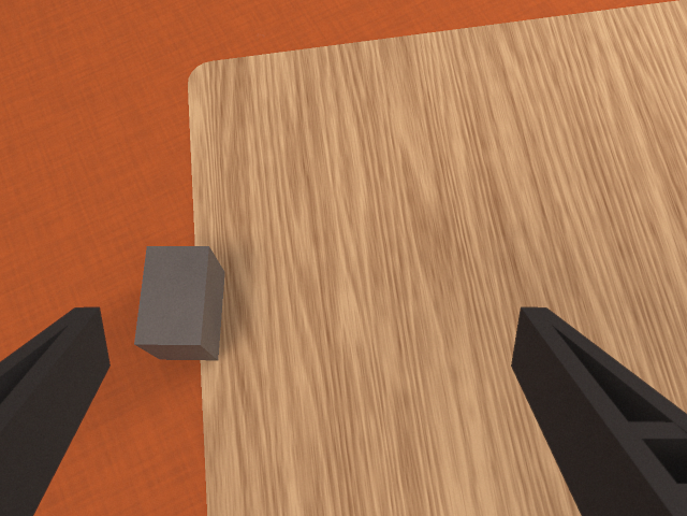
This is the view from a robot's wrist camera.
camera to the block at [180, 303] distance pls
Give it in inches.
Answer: 9.1 in
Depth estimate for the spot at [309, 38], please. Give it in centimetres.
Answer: 31.9 cm
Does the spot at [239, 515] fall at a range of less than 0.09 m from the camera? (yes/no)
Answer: no
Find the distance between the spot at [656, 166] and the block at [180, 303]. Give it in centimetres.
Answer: 23.5 cm
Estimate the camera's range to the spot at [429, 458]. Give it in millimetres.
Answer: 244 mm
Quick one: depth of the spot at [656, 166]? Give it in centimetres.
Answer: 29.0 cm
